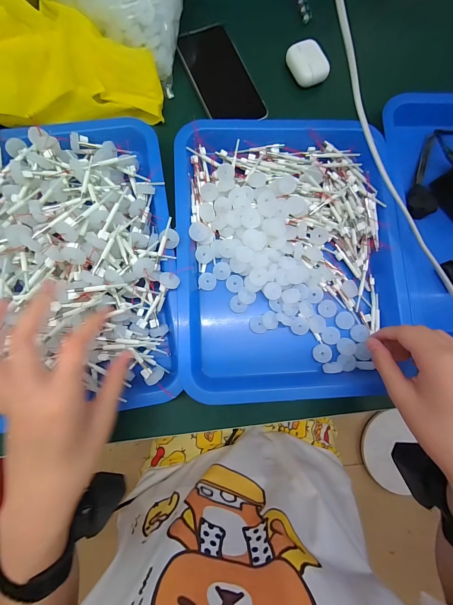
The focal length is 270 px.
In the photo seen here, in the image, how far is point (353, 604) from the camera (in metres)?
0.219

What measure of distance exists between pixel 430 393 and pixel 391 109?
34.3cm

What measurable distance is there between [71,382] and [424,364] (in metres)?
0.270

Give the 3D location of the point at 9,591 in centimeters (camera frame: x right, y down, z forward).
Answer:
(-15.7, 20.9, 19.4)

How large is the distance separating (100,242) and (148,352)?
12.6cm

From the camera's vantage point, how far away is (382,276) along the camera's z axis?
32.1 centimetres

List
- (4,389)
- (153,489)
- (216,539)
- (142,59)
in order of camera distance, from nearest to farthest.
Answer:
(4,389) < (216,539) < (142,59) < (153,489)

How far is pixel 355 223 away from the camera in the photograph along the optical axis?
0.319m

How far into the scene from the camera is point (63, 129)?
11.92 inches

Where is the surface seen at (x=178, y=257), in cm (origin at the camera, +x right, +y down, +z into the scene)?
(-5.3, -5.0, 29.6)

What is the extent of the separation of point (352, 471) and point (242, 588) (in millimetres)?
1149

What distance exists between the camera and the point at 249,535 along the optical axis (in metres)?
0.292

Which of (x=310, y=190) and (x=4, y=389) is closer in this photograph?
(x=4, y=389)

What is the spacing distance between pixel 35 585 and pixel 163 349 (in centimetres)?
20.3

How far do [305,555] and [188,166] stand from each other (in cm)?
42.8

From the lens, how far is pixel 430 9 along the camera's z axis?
0.445 metres

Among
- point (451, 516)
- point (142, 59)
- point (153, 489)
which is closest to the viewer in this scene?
point (451, 516)

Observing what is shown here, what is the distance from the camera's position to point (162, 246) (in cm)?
28.3

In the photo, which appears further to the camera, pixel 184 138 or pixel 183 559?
pixel 184 138

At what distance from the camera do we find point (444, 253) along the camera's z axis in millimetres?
362

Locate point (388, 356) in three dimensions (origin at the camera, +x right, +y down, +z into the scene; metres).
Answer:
(0.153, 0.051, 0.252)

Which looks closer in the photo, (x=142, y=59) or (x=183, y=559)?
(x=183, y=559)

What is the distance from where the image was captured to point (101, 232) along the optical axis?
0.846 ft
